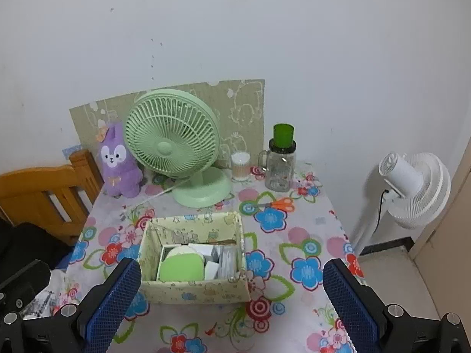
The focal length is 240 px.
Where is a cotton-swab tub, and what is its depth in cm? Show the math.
Position in the image: (241, 165)
Endpoints: (240, 151), (240, 180)
Apparent size = 180 - 151 = 29 px
Actual size ≈ 8.7 cm
Distance from the camera = focal length · actual size / apparent size = 240 · 8.7 / 29 = 72.0 cm
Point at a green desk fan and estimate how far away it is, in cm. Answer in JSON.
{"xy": [174, 142], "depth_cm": 45.4}
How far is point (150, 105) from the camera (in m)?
0.413
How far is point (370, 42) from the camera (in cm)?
50.1
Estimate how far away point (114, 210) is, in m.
0.647
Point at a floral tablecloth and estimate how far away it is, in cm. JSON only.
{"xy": [271, 350], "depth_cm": 34.9}
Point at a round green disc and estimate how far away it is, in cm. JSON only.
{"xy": [181, 267], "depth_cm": 42.9}
